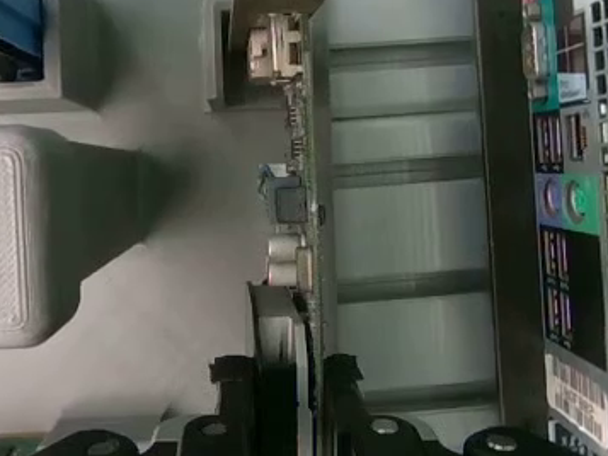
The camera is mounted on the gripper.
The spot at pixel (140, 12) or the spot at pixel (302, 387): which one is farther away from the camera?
The spot at pixel (140, 12)
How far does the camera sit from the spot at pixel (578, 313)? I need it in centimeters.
Approximately 20.0 cm
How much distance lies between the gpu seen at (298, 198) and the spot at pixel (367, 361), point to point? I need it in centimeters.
Approximately 10.4 cm
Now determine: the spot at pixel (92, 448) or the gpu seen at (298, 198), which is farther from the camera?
The gpu seen at (298, 198)
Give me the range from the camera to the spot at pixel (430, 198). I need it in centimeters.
Approximately 23.6 cm
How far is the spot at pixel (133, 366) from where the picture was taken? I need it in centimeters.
Approximately 22.8 cm
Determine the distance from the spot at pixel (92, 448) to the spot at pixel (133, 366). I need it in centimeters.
Approximately 12.9 cm
